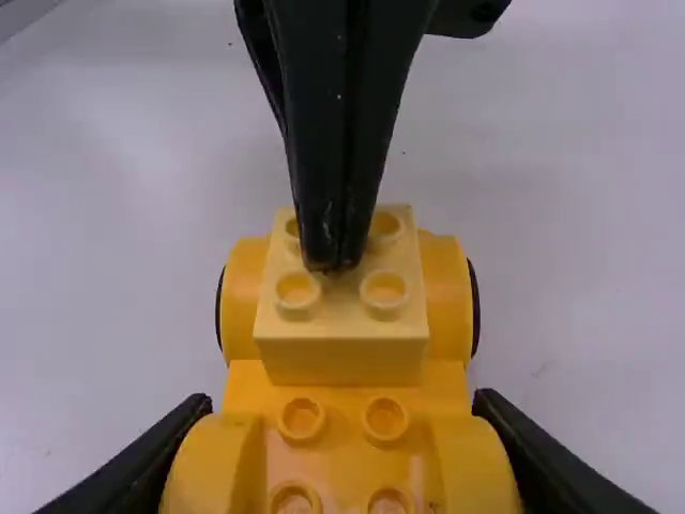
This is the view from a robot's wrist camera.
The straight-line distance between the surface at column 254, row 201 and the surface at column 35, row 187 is 0.097m.
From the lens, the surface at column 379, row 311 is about 0.075m away.
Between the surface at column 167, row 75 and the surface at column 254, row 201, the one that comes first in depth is the surface at column 254, row 201.
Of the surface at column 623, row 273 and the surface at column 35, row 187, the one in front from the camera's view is the surface at column 623, row 273.
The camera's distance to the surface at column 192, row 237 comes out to 0.149m.
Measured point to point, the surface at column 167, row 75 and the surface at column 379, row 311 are 0.225m apart.
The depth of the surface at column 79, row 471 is 0.099m.
